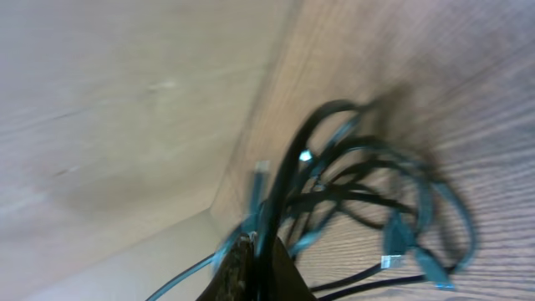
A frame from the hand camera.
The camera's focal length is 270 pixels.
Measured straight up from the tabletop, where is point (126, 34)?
12.9 cm
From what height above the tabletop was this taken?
15.7 cm
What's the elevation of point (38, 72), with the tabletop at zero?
18.2 cm
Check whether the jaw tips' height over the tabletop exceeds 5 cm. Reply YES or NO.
YES
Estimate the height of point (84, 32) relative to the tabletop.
15.1 cm
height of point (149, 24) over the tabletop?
11.4 cm
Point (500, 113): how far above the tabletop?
0.0 cm
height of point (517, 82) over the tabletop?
0.0 cm
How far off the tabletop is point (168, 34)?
10.2 cm
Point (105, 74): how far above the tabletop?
14.8 cm
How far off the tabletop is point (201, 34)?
7.6 cm
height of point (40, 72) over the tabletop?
18.1 cm
